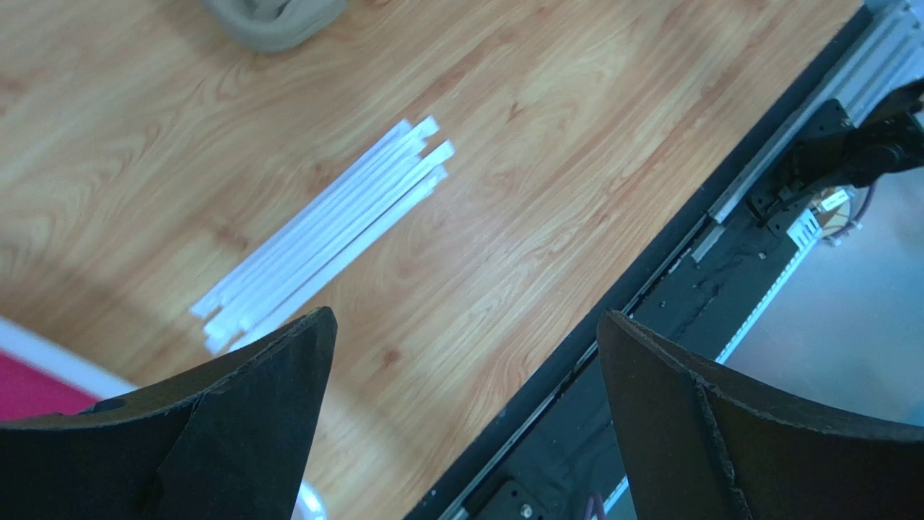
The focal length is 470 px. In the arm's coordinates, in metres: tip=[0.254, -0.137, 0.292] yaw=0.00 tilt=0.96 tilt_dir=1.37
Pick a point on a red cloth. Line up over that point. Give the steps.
Red cloth: at (37, 394)
Spot straight below the gripper: (377, 302)
Offset right in the image ≈ -0.204 m
Offset up in the image ≈ -0.053 m
Image right, in the arm's axes = (cos(yaw), sin(yaw)) = (cos(0.00), sin(0.00)) = (1.000, 0.000)
Image up, in the arm's axes = (-sin(yaw), cos(yaw)) = (0.000, 1.000)
Move = offset right · image right + offset up · image up = -0.204 · (1.000, 0.000) + (-0.053) · (0.000, 1.000) = (-0.204, -0.053) m
Target = tip + move = (0.254, -0.137) + (-0.204, -0.053) = (0.050, -0.190) m
Length of the move = √((-0.204)² + (-0.053)²) = 0.211 m
Lined up to begin with (within 0.02 m)? 0.211 ≥ 0.02, so no
